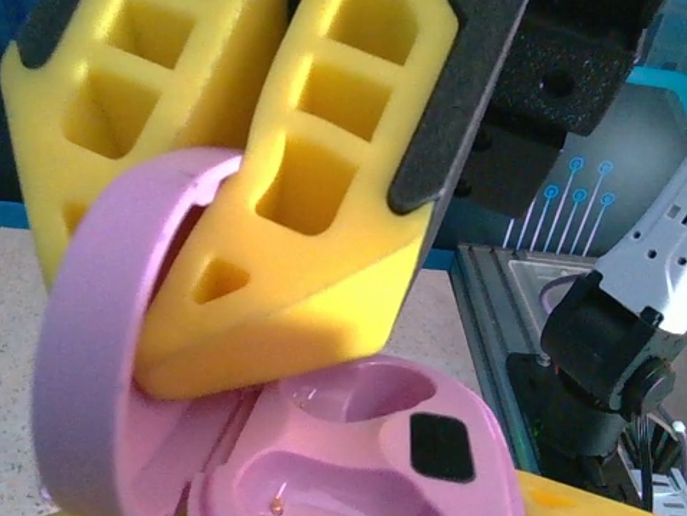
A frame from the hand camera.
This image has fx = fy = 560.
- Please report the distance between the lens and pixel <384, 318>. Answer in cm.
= 7.3
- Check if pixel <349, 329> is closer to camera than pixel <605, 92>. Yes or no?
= yes
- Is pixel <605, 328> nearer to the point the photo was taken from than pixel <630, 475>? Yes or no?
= yes
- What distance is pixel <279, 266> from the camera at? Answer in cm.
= 6.2
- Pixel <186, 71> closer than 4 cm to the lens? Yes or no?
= no
